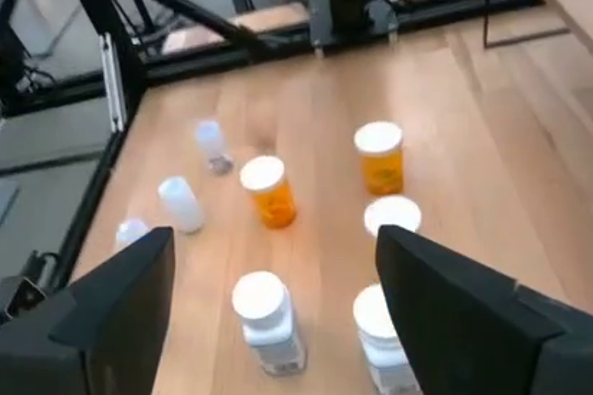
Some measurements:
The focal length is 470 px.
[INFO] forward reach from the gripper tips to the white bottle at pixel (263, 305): 18cm
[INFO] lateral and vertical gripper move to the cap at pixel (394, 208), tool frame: 11cm right and 11cm down
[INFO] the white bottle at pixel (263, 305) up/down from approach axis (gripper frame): 15cm down
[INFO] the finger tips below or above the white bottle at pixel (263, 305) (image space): above
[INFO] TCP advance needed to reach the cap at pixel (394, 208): 25cm
